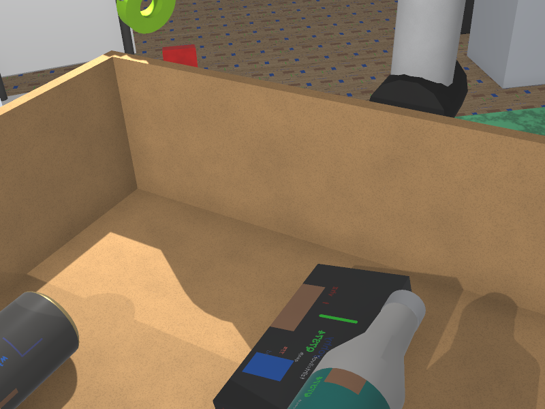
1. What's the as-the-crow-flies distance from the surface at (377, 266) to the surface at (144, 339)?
9.3 in
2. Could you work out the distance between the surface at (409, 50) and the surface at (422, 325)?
10.1 in
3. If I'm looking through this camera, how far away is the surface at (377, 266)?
25.2 in
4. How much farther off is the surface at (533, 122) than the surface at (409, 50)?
10.5 in
